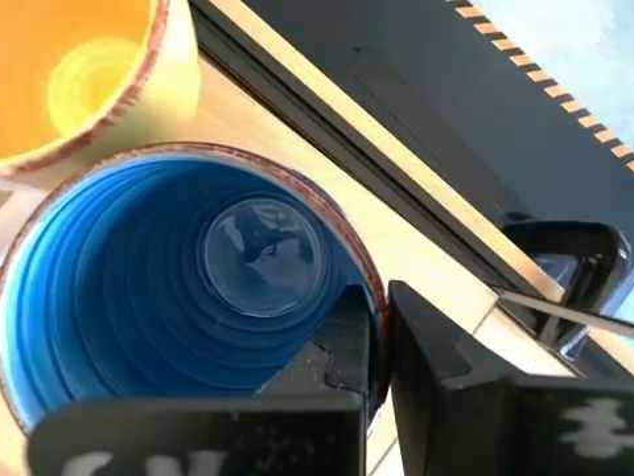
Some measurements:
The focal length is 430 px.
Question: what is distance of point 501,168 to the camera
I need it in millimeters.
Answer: 1025 mm.

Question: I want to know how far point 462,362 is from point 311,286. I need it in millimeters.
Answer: 91 mm.

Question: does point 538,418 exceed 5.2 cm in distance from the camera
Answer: No.

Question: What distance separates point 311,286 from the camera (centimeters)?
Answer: 15.4 cm.

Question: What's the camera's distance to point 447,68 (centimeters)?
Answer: 99.6 cm.

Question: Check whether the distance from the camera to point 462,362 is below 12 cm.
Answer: Yes.

